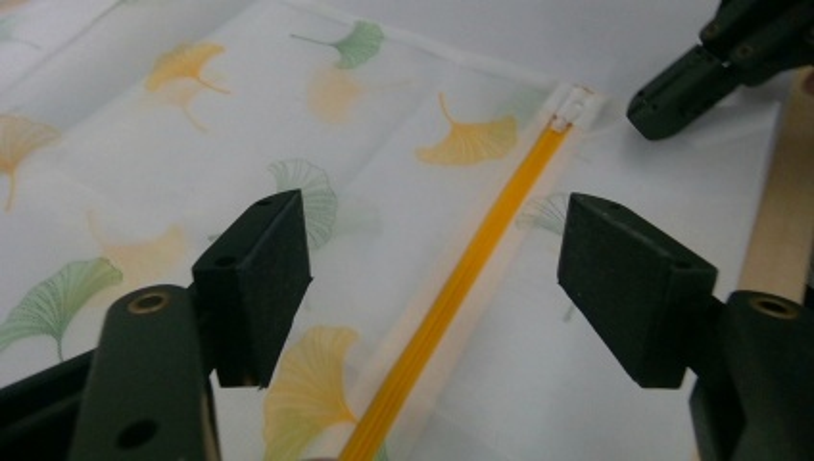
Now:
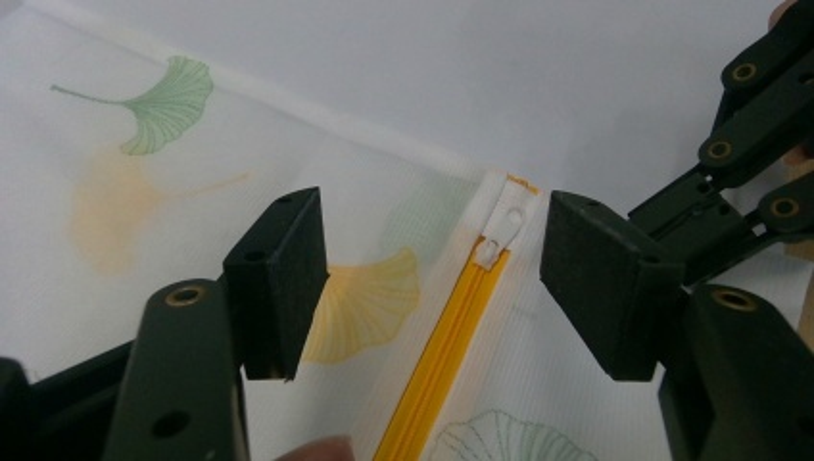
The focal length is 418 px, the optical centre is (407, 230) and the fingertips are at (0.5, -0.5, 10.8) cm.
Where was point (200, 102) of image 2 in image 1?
[376, 45]
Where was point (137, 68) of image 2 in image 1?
[335, 27]
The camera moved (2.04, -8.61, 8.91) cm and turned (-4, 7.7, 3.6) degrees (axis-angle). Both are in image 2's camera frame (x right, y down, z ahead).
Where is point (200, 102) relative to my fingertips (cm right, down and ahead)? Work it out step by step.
Match in image 1: (376, 45)
Lens distortion: small
Without the rotation = (376, 45) rotated by (4, -7.7, -3.6) degrees = (303, 9)
Disparity in x = 303 − 200 = 103 px
Pixels from centre = 303 − 407 = -104 px
Depth = (focal length × move right − pixels from centre × move ahead) / disparity = (418 × 2.04 − (-104) × 8.91) / 103 = (852.72 − (-926.64)) / 103 = 1779.36 / 103 = 17.3 cm
Right of the camera = (x − centre x) × depth / focal length = (200 − 407) × 17.3 / 418 = -8.6 cm
Down from the camera = (y − centre y) × depth / focal length = (102 − 230) × 17.3 / 418 = -5.3 cm
From the fingertips = (right, down, depth) − fingertips = (-8.6, -5.3, 17.3) − (0.5, -0.5, 10.8) = (-9.1, -4.8, 6.5) cm
If I closed now, would that point be between the fingertips? no
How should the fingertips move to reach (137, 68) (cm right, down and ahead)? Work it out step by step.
Match in image 1: (335, 27)
Lens distortion: small
Without the rotation = (335, 27) rotated by (4, -7.7, -3.6) degrees = (257, -11)
Disparity in x = 257 − 137 = 120 px
Pixels from centre = 257 − 407 = -150 px
Depth = (focal length × move right − pixels from centre × move ahead) / disparity = (418 × 2.04 − (-150) × 8.91) / 120 = (852.72 − (-1336.5)) / 120 = 2189.22 / 120 = 18.2 cm
Right of the camera ≈ -11.9 cm
Down from the camera ≈ -7.2 cm
From the fingertips = (right, down, depth) − fingertips = (-11.9, -7.2, 18.2) − (0.5, -0.5, 10.8) = (-12.4, -6.7, 7.4) cm
If I closed now, would that point be between the fingertips? no
